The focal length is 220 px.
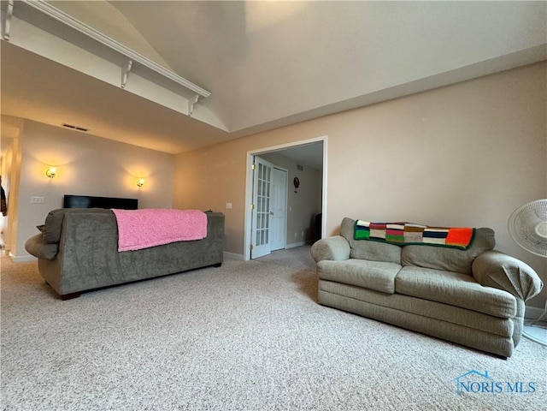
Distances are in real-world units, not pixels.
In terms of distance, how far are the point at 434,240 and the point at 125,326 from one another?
9.54ft

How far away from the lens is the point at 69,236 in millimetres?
2150

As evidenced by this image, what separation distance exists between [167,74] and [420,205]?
141 inches

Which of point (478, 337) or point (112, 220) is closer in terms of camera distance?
point (478, 337)

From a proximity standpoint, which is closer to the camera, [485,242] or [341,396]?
[341,396]

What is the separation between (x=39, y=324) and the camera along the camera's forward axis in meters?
1.71

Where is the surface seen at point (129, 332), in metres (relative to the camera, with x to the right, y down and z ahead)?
(-1.08, 0.95, 1.63)

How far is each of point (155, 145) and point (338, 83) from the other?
4.24 meters

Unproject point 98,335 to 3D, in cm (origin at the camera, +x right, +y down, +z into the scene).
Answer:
(-128, 95, 159)

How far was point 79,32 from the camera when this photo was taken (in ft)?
7.63

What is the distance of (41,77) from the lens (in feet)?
8.36

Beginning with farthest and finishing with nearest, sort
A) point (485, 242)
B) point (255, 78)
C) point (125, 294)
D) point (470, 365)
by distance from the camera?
point (255, 78) > point (125, 294) > point (485, 242) > point (470, 365)

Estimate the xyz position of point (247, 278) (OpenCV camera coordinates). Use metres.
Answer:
(-0.36, 1.01, 3.01)

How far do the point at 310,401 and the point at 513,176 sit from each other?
8.81 ft

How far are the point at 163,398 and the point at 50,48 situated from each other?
3.34 m

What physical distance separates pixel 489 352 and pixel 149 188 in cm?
612

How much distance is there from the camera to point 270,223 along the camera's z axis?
5121mm

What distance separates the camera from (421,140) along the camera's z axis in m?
2.55

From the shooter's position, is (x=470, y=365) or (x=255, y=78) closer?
(x=470, y=365)

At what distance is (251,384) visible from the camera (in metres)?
1.16

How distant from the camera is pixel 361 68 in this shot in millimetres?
2512

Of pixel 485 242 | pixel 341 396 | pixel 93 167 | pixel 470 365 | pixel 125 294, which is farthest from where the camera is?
pixel 93 167

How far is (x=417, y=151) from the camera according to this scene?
2572 millimetres
